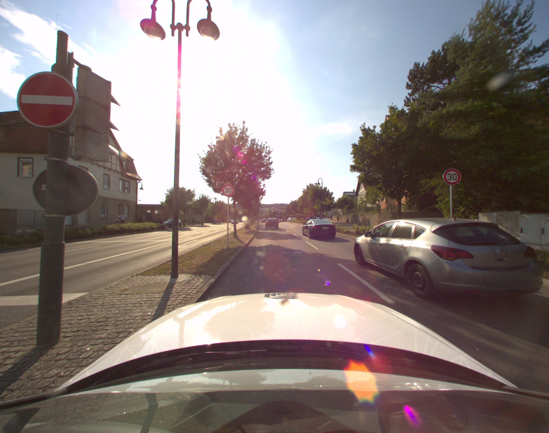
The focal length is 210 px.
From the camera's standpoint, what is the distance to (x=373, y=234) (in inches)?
215

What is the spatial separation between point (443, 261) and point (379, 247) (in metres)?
1.91

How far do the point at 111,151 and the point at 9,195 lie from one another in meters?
23.1

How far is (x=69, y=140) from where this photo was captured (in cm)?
240

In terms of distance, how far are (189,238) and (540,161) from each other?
18.9 m

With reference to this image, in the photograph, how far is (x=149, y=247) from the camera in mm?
10987

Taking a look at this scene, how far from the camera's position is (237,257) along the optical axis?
301 inches

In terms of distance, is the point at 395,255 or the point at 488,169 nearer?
the point at 395,255

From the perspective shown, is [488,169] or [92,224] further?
[92,224]

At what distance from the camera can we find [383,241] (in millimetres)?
5104

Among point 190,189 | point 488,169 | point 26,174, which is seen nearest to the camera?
point 488,169

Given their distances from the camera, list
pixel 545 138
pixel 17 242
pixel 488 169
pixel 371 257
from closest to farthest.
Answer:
pixel 371 257, pixel 545 138, pixel 488 169, pixel 17 242

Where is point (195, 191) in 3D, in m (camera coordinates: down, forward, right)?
(-4.29, 38.19, -15.45)

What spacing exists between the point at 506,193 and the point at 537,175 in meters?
1.68

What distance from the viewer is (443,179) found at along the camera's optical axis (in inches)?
302

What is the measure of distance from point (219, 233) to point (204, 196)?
105 feet

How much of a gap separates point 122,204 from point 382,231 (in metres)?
29.0

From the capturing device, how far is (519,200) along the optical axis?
8.03 metres

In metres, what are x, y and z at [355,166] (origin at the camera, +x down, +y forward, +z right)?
(-2.92, 12.35, 4.65)

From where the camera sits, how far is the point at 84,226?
19.2 m

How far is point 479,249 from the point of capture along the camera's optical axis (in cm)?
304

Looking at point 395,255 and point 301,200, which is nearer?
point 395,255

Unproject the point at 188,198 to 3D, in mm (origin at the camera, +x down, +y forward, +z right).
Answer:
(-2993, 36315, -15956)
